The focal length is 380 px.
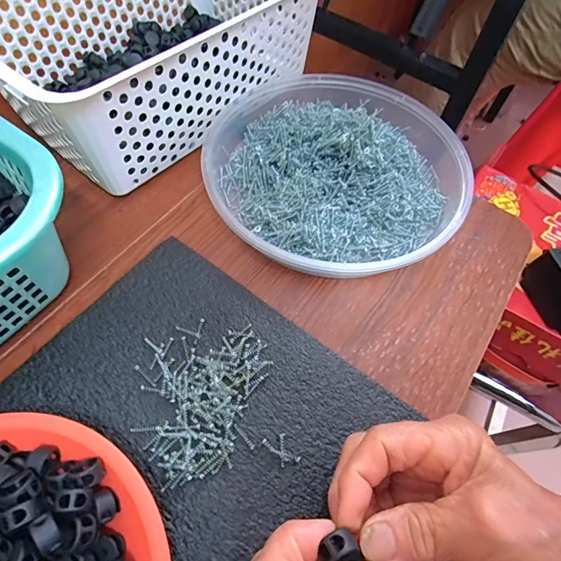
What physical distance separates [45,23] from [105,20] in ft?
0.209

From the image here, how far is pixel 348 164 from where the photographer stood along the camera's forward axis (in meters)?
0.350

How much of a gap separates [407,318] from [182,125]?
0.846 ft

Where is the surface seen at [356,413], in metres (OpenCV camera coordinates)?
(0.052, 0.090, 0.257)

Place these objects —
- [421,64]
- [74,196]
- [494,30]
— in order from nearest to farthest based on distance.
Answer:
[74,196] < [494,30] < [421,64]

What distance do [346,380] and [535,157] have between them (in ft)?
2.502

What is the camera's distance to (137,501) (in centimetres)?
20.4

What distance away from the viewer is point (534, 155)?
2.530 feet

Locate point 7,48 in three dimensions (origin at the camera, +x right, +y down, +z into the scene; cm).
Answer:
(-26.1, -22.2, 36.1)

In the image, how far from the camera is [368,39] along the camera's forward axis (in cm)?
54.7

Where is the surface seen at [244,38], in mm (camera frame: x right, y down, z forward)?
(-31, -209, 326)

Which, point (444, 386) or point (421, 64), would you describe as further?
point (421, 64)

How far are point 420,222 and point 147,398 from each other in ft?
0.873

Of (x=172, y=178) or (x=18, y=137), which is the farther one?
(x=172, y=178)

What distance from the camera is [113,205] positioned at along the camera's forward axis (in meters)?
0.349

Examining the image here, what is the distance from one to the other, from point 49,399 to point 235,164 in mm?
243

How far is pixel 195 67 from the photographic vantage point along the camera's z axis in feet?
1.008

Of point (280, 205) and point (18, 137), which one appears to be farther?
point (280, 205)

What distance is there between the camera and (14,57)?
36.9cm

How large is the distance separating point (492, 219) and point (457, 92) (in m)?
0.252

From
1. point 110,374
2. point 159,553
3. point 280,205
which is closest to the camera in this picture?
point 159,553

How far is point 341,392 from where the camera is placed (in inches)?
10.38

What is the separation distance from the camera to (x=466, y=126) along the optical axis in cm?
115.4
